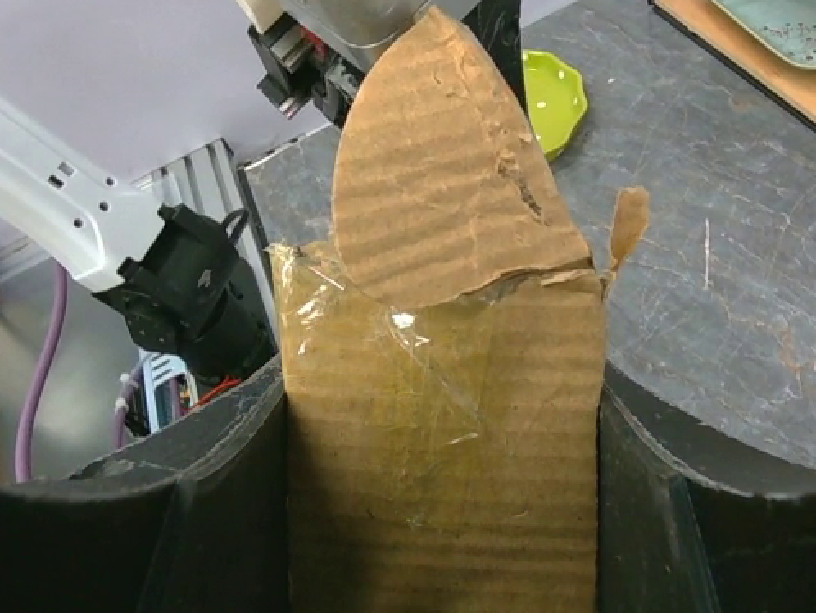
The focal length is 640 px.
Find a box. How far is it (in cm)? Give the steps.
Location: (443, 328)
Edges: (281, 317), (603, 357)
Span in the image = √((603 − 281)² + (357 − 317)²) = 324 px
Actual span ≈ 5.1 cm
Depth = focal length × actual span ÷ span in the image = 640 × 5.1 ÷ 324 = 10.1 cm
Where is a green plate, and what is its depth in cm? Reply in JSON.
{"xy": [556, 94], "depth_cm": 62.6}
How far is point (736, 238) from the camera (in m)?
0.485
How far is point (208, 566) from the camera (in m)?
0.081
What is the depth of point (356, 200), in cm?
9.7
